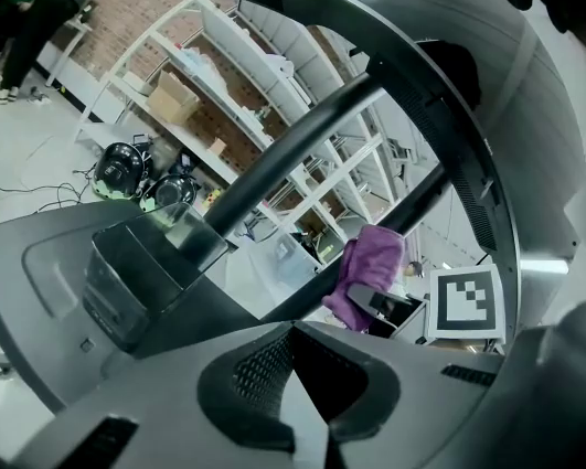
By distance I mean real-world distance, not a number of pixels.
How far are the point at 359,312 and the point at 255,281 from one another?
36.71 inches

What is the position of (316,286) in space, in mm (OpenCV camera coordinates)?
(42, 93, 287)

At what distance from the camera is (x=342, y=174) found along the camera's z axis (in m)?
1.622

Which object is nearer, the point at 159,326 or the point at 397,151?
the point at 159,326

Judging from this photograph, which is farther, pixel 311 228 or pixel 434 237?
pixel 434 237

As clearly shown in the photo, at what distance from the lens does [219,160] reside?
122.2cm

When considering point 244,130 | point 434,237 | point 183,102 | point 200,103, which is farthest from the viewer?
point 434,237

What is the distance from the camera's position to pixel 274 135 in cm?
180.6

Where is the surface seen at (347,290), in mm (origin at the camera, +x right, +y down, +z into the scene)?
(81, 84, 235)

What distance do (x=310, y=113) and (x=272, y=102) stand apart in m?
1.860

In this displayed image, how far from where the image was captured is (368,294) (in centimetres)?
19.4

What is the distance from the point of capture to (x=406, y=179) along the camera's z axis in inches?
96.87

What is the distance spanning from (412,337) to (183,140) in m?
1.496

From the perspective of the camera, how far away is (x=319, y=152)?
1800 mm

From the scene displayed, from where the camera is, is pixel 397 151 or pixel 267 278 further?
pixel 397 151

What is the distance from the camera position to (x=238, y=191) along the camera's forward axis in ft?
0.741

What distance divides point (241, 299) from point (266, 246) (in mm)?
558

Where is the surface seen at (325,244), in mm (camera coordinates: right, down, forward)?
(499, 153, 2557)

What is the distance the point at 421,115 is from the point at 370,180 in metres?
2.371

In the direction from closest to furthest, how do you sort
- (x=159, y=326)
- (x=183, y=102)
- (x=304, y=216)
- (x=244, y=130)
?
(x=159, y=326), (x=183, y=102), (x=244, y=130), (x=304, y=216)

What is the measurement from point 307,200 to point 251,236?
0.750m

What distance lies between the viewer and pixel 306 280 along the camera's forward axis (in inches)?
42.55

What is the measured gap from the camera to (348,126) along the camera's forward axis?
166.5 cm
